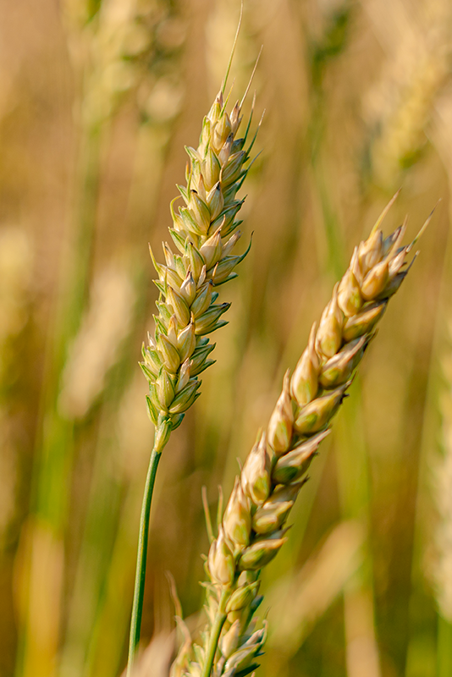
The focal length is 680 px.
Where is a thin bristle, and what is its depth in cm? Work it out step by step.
Position in the image: (384, 212)
Opposite edges: (371, 234), (400, 188)
Size in the image = √((400 − 371)² + (234 − 188)²) = 54 px
Physical size ≈ 1.2 cm
Distance from the camera = focal length × physical size ÷ size in the image = 680 × 1.2 ÷ 54 = 15.1 cm
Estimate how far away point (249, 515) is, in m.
0.15
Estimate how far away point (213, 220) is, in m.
0.15
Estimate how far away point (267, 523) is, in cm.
14.8
